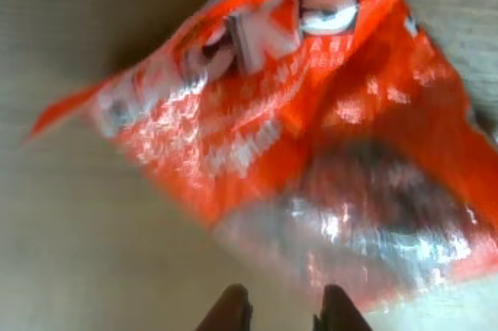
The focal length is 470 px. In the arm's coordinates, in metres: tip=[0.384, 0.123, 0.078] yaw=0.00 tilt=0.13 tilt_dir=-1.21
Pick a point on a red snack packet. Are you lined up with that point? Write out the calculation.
Red snack packet: pixel (291, 115)
Spot straight below the gripper: (274, 156)
Gap right in the picture ≈ 0.005 m
Gap up in the picture ≈ 0.012 m
Picture right, in the arm's axes = (cos(yaw), sin(yaw)) = (cos(0.00), sin(0.00)) = (1.000, 0.000)
Picture up, in the arm's axes = (-sin(yaw), cos(yaw)) = (0.000, 1.000)
Move = gap right × picture right + gap up × picture up = 0.005 × (1.000, 0.000) + 0.012 × (0.000, 1.000) = (0.005, 0.012) m
New position = tip + move = (0.384, 0.123) + (0.005, 0.012) = (0.389, 0.135) m
Length of the move = √(0.005² + 0.012²) = 0.013 m
Lined up (within 0.02 m)? 0.013 < 0.02, so yes
